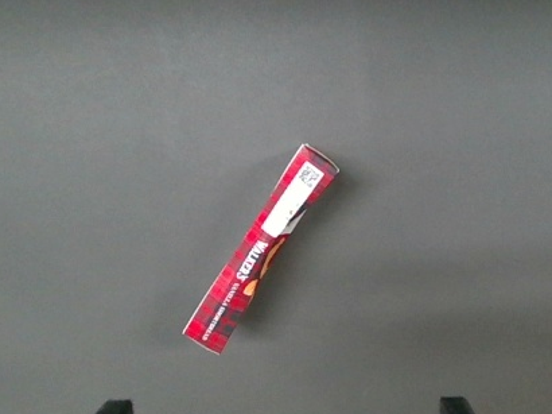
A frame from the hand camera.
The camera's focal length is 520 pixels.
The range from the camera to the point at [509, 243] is 54.4 centimetres.
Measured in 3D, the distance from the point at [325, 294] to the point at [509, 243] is 20.8 centimetres.
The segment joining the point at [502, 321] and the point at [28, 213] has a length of 53.1 centimetres.
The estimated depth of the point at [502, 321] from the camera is 55.6 centimetres.
